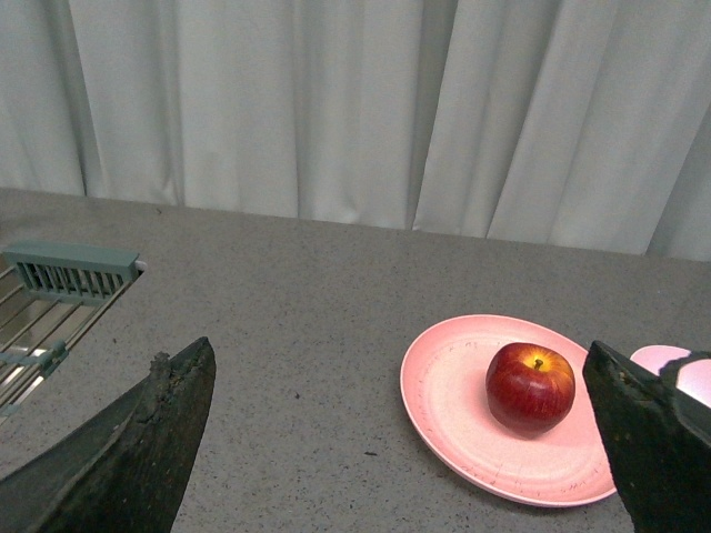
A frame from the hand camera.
When adding a border on one side to centre the apple, which side gets the border, right or left?
1. left 2. right
Answer: 2
The apple never gets reached by a sideways scan starting at the image centre if the scan goes which way, right or left?
1. right 2. left
Answer: 2
